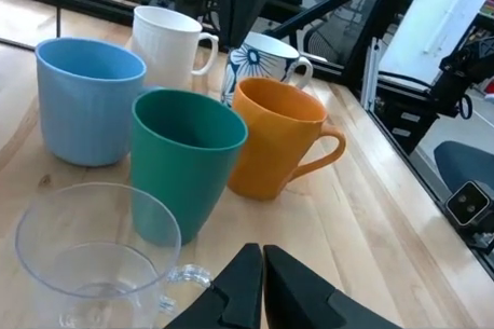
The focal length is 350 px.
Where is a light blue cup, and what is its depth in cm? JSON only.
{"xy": [90, 99], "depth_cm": 27.3}
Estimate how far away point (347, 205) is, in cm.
37.6
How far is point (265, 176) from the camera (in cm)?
33.7
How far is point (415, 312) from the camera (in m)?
0.29
